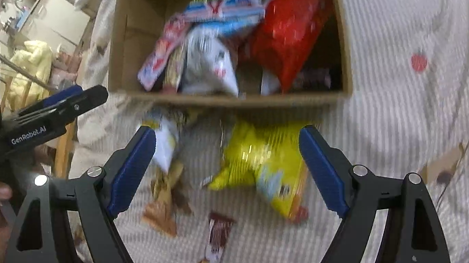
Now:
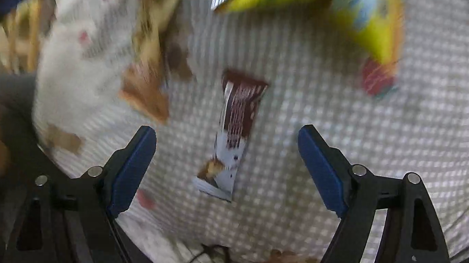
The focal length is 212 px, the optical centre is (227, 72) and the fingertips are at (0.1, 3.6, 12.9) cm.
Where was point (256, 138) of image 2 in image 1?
[229, 248]
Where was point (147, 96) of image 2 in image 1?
[162, 221]
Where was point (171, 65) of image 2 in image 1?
[178, 205]
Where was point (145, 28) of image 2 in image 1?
[162, 185]
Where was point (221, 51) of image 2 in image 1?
[208, 201]
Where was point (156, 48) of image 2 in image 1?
[169, 197]
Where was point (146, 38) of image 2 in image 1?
[162, 190]
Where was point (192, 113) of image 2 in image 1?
[191, 233]
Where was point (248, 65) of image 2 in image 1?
[223, 210]
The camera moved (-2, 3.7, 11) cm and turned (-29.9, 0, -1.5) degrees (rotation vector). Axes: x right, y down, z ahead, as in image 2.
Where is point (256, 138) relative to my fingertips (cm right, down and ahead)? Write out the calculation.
In image 1: (229, 248)
Lens distortion: too large to triangulate
Depth by eye ≈ 12.7 cm
Right of the camera ≈ 1.9 cm
Down from the camera ≈ 4.2 cm
Offset = (right, down, depth) - fingertips = (1.9, 4.2, 12.7) - (0.1, 3.6, 12.9) = (1.8, 0.6, -0.2) cm
Between the fingers? yes
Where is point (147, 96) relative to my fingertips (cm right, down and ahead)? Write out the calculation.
In image 1: (162, 221)
Lens distortion: too large to triangulate
Depth by eye ≈ 15.3 cm
Right of the camera ≈ -6.0 cm
Down from the camera ≈ 1.9 cm
Offset = (right, down, depth) - fingertips = (-6.0, 1.9, 15.3) - (0.1, 3.6, 12.9) = (-6.1, -1.7, 2.4) cm
Between the fingers? no
